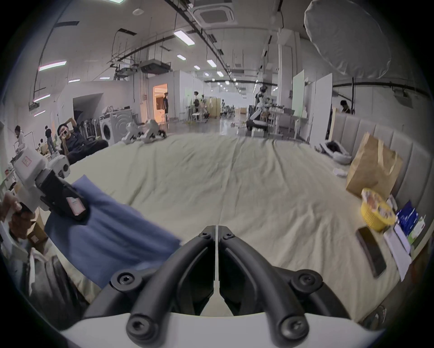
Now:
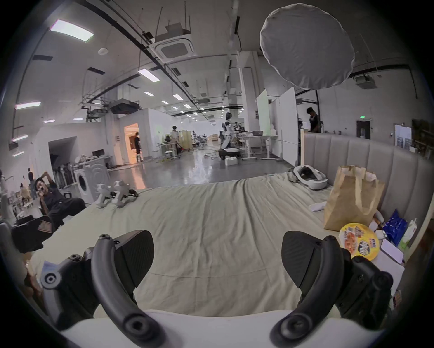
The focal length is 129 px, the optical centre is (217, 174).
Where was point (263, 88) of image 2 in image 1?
[301, 69]
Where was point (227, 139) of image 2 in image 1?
[258, 111]
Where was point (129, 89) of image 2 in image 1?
[161, 50]
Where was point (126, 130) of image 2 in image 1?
[155, 90]
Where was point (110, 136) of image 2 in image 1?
[137, 94]
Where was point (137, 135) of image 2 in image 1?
[165, 95]
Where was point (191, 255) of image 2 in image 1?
[220, 176]
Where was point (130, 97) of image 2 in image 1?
[162, 58]
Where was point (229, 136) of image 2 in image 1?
[260, 108]
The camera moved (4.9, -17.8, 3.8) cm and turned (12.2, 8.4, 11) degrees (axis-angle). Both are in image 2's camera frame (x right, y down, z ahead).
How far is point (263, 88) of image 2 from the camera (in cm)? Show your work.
Match in image 1: (301, 69)
Lens distortion: too large to triangulate
Depth by eye ≈ 501.9 cm
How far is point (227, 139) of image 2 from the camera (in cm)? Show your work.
Match in image 1: (258, 111)
Lens distortion: too large to triangulate
Depth by eye ≈ 414.4 cm
